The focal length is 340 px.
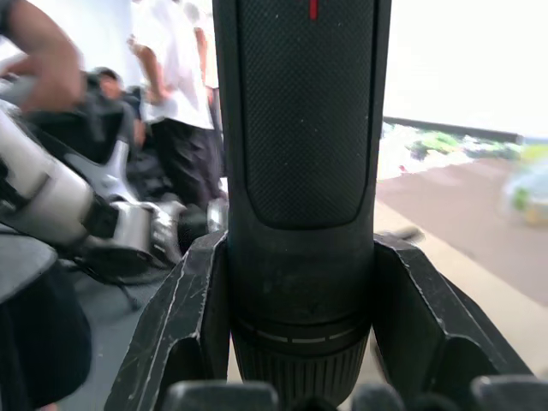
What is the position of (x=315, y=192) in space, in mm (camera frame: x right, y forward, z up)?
(8, 64, 2)

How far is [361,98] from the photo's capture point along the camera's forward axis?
61mm

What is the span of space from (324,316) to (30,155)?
26.9cm

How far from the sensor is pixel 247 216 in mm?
68

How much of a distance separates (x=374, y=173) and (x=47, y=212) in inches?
11.21

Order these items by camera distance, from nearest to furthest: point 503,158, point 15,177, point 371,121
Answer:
1. point 371,121
2. point 15,177
3. point 503,158

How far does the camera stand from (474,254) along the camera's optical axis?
0.464 metres

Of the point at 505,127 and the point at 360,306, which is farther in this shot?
the point at 505,127

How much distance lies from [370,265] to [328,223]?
0.019 metres

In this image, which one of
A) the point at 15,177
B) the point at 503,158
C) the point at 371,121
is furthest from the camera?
the point at 503,158

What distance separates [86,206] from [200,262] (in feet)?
0.885

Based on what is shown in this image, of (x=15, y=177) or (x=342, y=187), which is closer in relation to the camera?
(x=342, y=187)

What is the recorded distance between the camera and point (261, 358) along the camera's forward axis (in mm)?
81

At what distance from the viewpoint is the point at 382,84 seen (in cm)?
6.4

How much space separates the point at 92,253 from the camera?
1.007 feet

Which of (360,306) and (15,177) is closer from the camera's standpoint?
(360,306)

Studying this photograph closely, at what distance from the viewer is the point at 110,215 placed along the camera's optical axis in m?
0.313

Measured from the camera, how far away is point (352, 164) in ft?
0.211

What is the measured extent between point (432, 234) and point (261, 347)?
510 millimetres

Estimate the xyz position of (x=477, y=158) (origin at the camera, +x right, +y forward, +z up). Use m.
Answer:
(0.522, 0.864, 0.112)

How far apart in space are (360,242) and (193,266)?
0.036 metres

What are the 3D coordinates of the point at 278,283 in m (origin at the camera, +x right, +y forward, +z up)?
(0.001, 0.071, -0.017)

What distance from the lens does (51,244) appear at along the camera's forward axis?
297 millimetres
